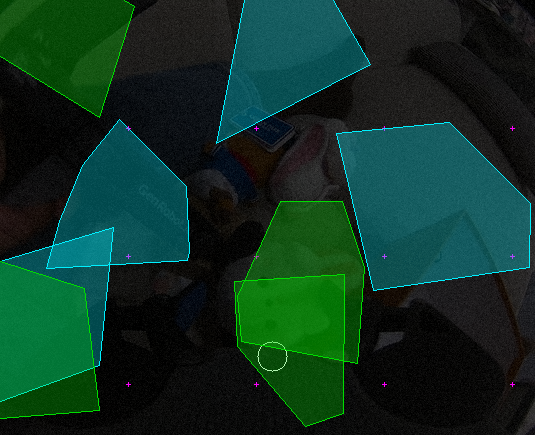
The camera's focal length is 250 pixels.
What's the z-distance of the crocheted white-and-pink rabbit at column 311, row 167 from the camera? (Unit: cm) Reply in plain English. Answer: The crocheted white-and-pink rabbit at column 311, row 167 appears at a camera distance of 21 centimeters.
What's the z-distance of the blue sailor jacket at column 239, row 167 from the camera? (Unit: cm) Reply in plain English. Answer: The distance between the lens and the blue sailor jacket at column 239, row 167 is 21 centimeters.
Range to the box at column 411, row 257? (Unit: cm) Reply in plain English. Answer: The z-distance from the camera to the box at column 411, row 257 is 17 centimeters.
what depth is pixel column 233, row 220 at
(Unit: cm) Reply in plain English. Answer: The camera is separated from pixel column 233, row 220 by 19 centimeters.
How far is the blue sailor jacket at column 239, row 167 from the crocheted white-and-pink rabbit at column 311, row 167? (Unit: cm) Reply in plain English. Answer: The direct distance between the blue sailor jacket at column 239, row 167 and the crocheted white-and-pink rabbit at column 311, row 167 works out to 6 centimeters.
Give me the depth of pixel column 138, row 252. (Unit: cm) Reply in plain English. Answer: Measured from the camera, pixel column 138, row 252 is 22 centimeters away.
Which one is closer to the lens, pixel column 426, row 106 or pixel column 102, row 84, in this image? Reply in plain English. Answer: Measured from the camera, the closer of pixel column 426, row 106 and pixel column 102, row 84 is pixel column 102, row 84.
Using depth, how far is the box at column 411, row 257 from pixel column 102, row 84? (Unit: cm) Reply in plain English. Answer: In the real scene, the box at column 411, row 257 and pixel column 102, row 84 are separated by 31 centimeters, point to point.
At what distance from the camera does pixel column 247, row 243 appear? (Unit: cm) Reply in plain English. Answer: The distance between the lens and pixel column 247, row 243 is 16 centimeters.
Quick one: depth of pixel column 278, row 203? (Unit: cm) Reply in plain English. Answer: The camera is separated from pixel column 278, row 203 by 23 centimeters.
